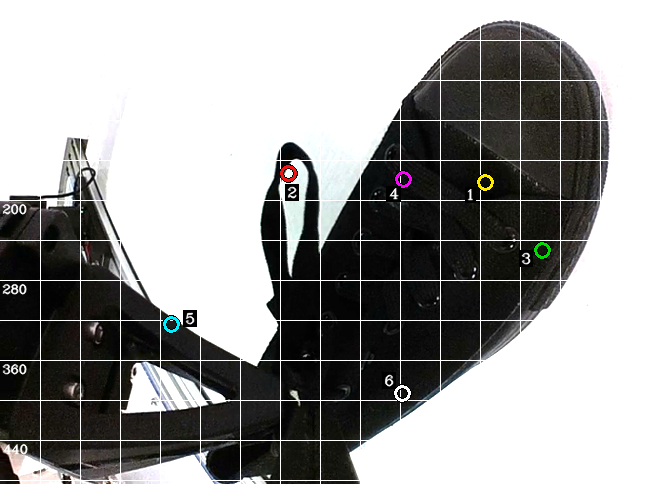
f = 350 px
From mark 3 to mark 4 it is 0.052 m.
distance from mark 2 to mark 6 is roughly 0.139 m
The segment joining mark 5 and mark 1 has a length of 0.108 m.
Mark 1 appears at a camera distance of 0.097 m.
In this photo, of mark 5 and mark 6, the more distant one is mark 6.
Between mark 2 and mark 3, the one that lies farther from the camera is mark 2.
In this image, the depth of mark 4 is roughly 0.112 m.
